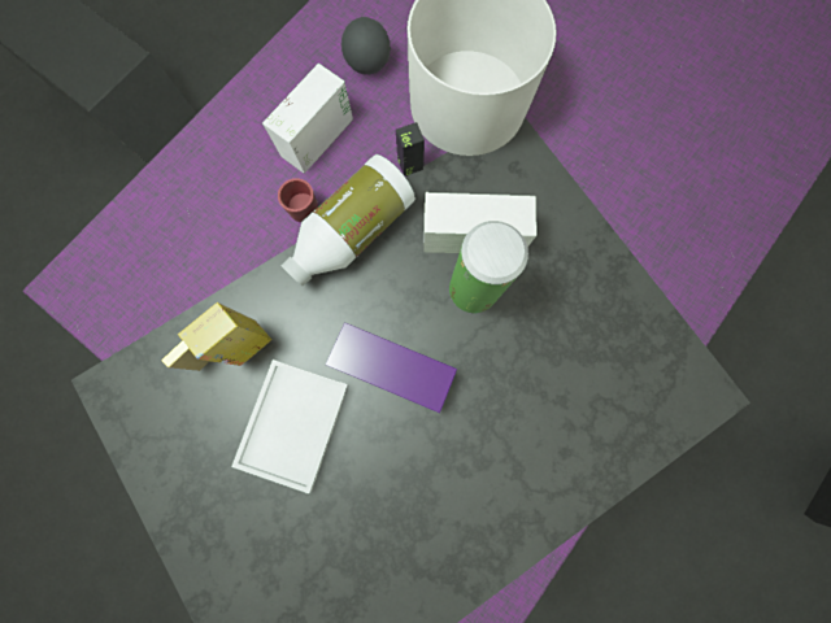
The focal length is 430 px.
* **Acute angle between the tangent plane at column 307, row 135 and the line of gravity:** 0 deg
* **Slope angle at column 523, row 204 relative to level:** 0 deg
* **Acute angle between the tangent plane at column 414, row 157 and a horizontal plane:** 90 deg
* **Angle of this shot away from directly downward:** 11 deg
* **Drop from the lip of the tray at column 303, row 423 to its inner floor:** 0.009 m
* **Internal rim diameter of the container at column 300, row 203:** 0.033 m
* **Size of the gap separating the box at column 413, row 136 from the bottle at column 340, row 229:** 0.022 m
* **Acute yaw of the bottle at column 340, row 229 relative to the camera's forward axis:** 43 deg
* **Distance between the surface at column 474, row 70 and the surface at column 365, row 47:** 0.133 m
